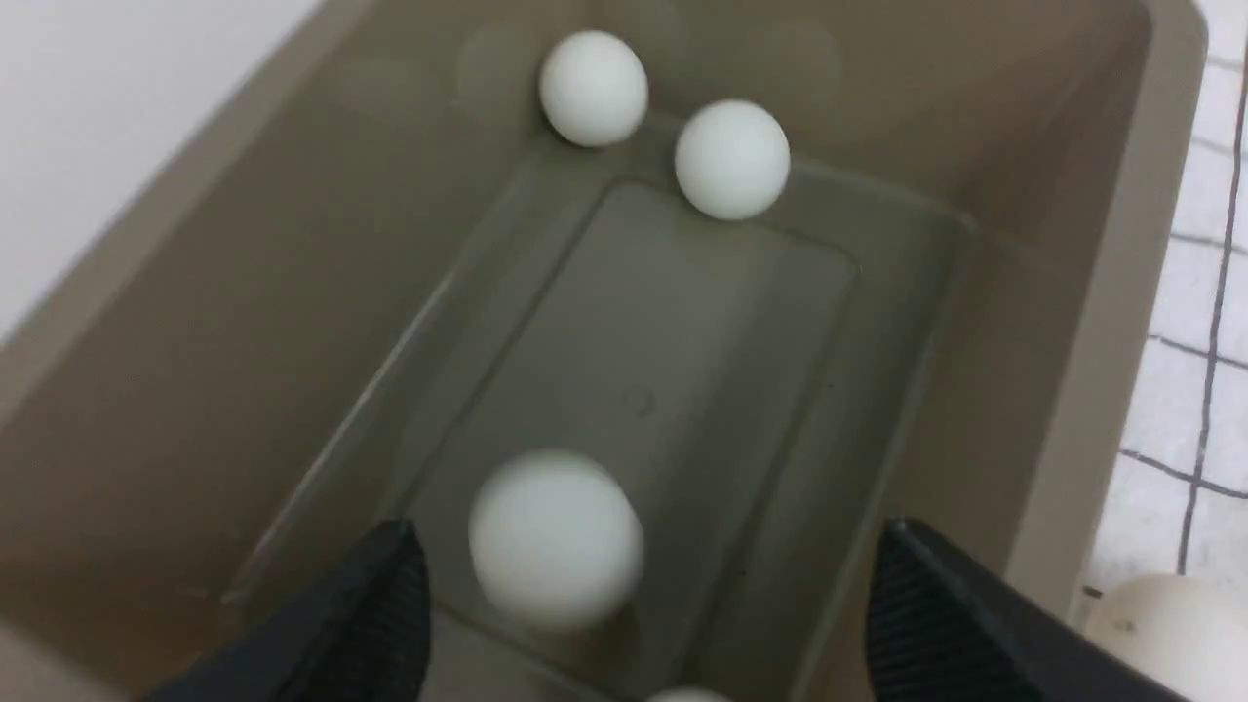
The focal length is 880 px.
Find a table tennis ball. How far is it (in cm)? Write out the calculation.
Location: (729, 144)
Opposite edges: (732, 100), (732, 219)
Span in the image = 219 − 100 = 119 px
Real span ≈ 3.9 cm
Depth = focal length × real span / span in the image = 880 × 3.9 / 119 = 28.8 cm
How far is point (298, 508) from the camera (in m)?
0.259
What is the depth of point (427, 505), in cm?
25.8
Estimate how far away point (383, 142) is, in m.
0.267
